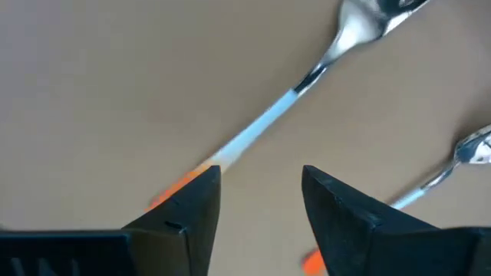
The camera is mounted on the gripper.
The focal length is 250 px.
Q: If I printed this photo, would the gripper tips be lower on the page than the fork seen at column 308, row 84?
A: Yes.
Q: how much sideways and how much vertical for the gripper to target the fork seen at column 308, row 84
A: 1.8 cm to the right / 3.9 cm up.
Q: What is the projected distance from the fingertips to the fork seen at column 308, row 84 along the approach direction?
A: 1.8 cm.
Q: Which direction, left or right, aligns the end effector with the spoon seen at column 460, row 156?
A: Right.
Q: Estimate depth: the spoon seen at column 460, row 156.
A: 13.3 cm.
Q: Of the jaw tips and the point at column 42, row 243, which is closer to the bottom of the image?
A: The point at column 42, row 243.
